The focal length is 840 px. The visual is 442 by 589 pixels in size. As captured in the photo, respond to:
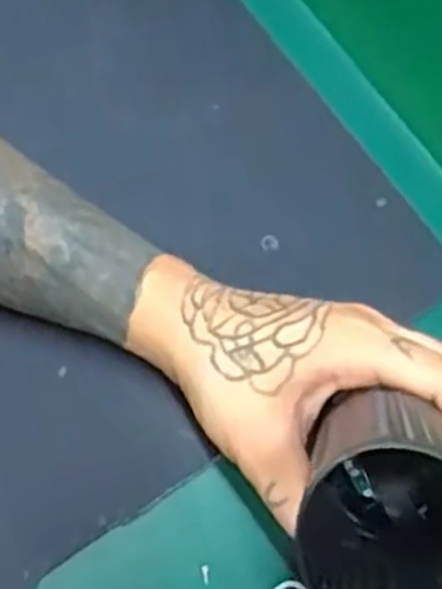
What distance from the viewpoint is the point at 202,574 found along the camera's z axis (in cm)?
37.4

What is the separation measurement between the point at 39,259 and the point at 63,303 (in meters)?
0.02

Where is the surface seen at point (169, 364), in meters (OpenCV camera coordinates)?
(-0.021, 0.028, 0.347)

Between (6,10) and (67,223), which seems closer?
(67,223)

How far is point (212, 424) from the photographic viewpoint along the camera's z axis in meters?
0.33

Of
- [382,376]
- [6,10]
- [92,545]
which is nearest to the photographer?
[382,376]

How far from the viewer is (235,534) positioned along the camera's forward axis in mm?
377

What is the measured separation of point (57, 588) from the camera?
1.205 ft

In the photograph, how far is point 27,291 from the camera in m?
0.36

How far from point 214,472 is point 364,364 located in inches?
3.77

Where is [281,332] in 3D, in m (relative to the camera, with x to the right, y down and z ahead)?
(0.023, 0.014, 0.335)

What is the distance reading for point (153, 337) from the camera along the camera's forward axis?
348 mm

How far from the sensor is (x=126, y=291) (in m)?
0.35

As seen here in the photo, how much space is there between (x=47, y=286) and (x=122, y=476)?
0.09 m

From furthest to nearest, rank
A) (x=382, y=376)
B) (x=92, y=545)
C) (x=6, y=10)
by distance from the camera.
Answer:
(x=6, y=10) > (x=92, y=545) > (x=382, y=376)

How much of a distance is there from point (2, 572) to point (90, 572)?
38 millimetres

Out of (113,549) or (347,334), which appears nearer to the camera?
(347,334)

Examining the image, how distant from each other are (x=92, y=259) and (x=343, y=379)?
0.11m

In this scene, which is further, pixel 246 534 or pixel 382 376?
pixel 246 534

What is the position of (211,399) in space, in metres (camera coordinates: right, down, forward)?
(-0.004, 0.040, 0.332)

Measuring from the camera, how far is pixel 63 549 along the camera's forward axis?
0.37 m

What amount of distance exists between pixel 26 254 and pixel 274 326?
107mm

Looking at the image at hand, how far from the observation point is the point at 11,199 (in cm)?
35.1
